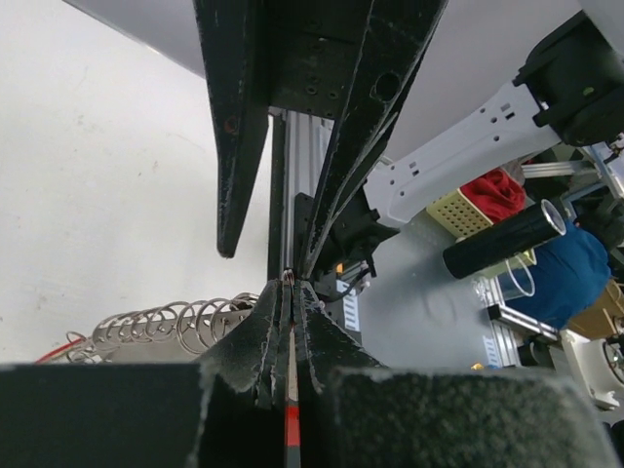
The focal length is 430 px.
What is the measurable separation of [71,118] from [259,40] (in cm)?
41.4

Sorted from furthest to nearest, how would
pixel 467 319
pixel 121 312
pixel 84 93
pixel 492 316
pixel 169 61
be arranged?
pixel 492 316 → pixel 467 319 → pixel 169 61 → pixel 84 93 → pixel 121 312

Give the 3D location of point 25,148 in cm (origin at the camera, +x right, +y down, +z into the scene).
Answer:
(-29.3, -8.7, 42.0)

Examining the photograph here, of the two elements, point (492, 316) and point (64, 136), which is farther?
point (492, 316)

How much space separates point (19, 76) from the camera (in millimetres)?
451

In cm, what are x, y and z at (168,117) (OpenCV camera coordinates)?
(-19.4, -15.7, 56.3)

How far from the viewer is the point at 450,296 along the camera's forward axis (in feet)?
2.661

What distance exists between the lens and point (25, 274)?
368 millimetres

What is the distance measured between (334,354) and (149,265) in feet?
1.338

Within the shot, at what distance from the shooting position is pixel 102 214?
1.447 ft

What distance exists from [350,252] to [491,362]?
1.395ft

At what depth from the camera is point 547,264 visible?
3.676 feet

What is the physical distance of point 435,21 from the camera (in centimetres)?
12.7

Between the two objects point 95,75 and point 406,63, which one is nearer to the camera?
point 406,63

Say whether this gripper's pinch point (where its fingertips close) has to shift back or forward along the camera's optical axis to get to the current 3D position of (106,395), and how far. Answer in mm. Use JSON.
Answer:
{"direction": "back", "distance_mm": 118}

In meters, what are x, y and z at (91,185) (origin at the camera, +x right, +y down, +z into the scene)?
(-0.239, -0.052, 0.447)

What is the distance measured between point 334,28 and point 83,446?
0.529ft

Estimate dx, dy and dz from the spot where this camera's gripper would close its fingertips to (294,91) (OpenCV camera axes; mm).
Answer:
(-1, -84, 41)

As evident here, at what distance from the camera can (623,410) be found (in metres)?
1.172

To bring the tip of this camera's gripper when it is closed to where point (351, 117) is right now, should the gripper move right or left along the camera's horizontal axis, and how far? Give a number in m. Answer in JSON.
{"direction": "right", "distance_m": 0.020}

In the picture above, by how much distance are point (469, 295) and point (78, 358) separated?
28.34 inches

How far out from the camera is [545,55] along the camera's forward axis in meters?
0.393

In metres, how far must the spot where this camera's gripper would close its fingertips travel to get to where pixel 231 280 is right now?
0.372

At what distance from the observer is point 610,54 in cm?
35.9

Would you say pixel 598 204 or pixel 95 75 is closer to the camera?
pixel 95 75

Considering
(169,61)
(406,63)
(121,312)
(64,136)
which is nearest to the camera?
(406,63)

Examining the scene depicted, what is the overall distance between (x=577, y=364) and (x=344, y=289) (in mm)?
684
